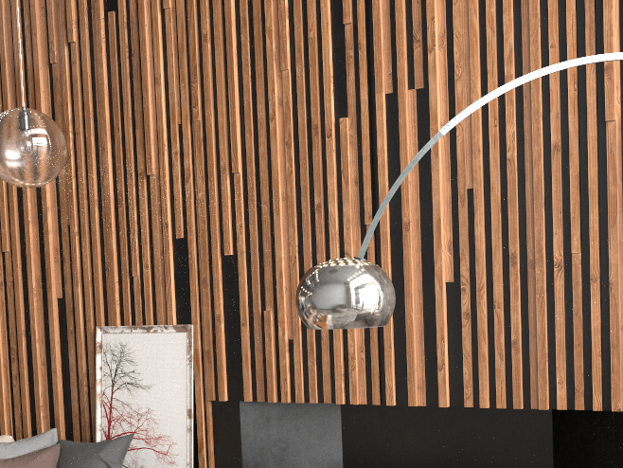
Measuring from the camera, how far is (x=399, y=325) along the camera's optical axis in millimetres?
4278

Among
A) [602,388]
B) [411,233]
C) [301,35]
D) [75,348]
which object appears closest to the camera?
[602,388]

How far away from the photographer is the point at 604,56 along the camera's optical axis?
105 inches

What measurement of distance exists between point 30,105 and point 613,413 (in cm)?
401

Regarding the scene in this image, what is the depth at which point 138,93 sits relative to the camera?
512cm

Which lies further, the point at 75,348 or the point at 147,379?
the point at 75,348

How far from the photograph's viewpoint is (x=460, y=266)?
162 inches

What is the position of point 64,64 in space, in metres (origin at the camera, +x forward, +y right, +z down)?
(5.39, -1.51, -1.02)

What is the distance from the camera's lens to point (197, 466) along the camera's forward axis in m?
4.84

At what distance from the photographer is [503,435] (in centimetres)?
443

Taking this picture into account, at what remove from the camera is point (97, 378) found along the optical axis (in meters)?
5.13

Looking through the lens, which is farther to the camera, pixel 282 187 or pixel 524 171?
pixel 282 187

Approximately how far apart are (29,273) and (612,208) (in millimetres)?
3640

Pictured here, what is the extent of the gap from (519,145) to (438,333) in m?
0.99

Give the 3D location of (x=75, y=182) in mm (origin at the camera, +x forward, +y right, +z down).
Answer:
(5355, -1470, -309)

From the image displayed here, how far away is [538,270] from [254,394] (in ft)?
5.80

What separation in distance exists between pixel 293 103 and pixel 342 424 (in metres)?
1.88

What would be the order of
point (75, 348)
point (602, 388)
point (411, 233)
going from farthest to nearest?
point (75, 348) > point (411, 233) > point (602, 388)

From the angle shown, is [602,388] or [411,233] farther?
[411,233]

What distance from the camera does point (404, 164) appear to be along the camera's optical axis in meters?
4.27

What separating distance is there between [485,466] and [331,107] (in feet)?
6.98

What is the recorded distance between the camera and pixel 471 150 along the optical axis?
4129mm

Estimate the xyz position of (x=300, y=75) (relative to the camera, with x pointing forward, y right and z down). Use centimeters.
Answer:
(461, -5, -84)
